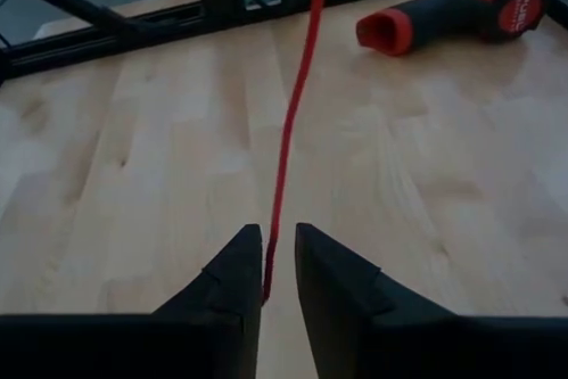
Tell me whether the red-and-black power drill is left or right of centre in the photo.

right

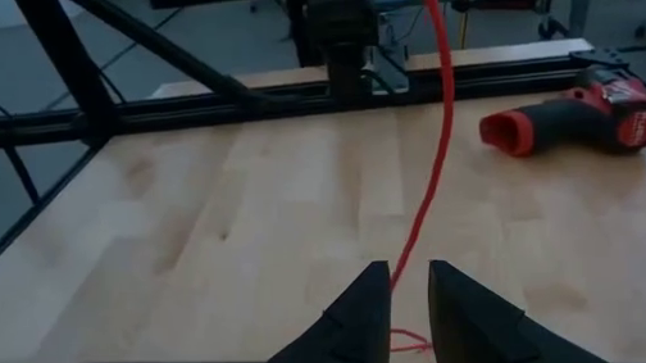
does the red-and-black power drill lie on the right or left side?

right

